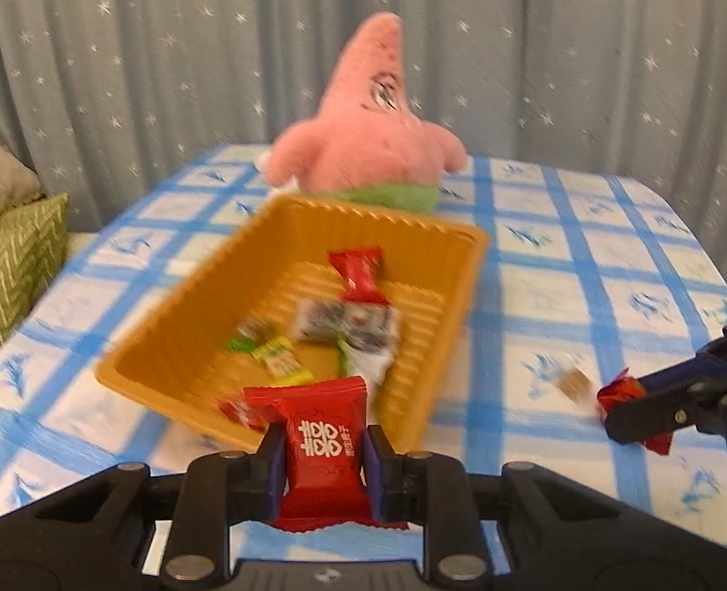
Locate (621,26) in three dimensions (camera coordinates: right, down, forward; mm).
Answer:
(448, -462, 606)

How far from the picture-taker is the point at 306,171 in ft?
1.547

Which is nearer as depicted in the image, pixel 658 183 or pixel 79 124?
pixel 658 183

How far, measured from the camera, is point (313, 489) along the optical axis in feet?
0.428

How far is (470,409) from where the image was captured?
1.083 ft

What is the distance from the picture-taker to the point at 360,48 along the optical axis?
1.502 feet

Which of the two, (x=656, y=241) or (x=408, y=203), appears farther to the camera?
(x=656, y=241)

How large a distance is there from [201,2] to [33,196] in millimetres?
686

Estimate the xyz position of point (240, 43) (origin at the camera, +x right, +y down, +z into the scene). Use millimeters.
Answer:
(-211, -458, 729)

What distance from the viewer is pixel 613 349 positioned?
37.6 centimetres

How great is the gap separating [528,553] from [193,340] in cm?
32.3

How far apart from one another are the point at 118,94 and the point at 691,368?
101.9 cm

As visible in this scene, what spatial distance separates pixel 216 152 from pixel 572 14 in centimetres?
68.6

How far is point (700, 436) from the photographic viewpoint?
11.47 inches

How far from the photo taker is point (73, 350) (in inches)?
14.69

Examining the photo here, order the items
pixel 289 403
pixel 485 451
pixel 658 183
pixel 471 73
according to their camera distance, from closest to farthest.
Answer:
pixel 289 403 < pixel 485 451 < pixel 471 73 < pixel 658 183

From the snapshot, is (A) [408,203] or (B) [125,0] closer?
(A) [408,203]

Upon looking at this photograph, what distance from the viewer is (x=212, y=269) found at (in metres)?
0.365

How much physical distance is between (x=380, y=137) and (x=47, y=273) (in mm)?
795

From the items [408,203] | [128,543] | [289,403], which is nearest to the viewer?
[128,543]

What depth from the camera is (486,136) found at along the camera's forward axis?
73.0 centimetres

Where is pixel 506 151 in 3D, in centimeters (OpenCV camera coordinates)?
(24.5, -24.5, 74.0)

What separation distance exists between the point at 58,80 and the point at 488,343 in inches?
42.76
